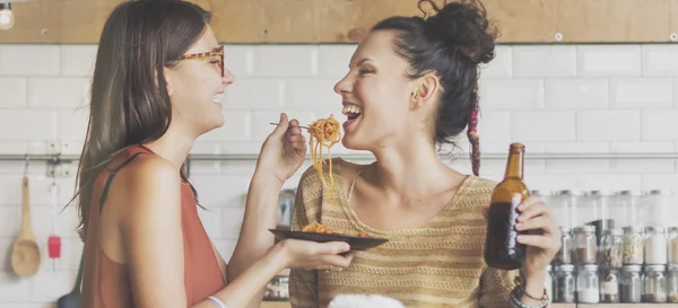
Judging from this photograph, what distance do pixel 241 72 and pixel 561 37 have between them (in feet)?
5.22

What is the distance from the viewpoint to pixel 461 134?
134 inches

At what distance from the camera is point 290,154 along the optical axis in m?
3.20

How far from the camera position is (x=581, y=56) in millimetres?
5711

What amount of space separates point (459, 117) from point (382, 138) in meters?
0.24

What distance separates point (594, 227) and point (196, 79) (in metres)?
2.96

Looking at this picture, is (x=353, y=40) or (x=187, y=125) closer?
(x=187, y=125)

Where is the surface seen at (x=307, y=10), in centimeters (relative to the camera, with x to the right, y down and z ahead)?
(-16, -72, 579)

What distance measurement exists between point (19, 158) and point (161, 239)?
340 centimetres

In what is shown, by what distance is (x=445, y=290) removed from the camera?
278cm

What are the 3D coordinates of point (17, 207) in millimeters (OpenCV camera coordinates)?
(-1601, 265, 5770)

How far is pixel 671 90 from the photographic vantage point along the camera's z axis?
570cm

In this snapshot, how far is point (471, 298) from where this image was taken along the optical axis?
2803 millimetres

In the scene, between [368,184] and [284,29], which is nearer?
[368,184]

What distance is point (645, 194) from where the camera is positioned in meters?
5.56

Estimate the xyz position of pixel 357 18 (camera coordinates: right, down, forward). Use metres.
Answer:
(0.09, -0.67, 5.74)

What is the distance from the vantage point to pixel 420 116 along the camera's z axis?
3004 mm

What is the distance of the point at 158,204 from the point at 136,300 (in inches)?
8.7

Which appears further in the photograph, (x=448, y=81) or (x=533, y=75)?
(x=533, y=75)

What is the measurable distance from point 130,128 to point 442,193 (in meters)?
0.80

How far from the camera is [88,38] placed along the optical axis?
19.1 feet
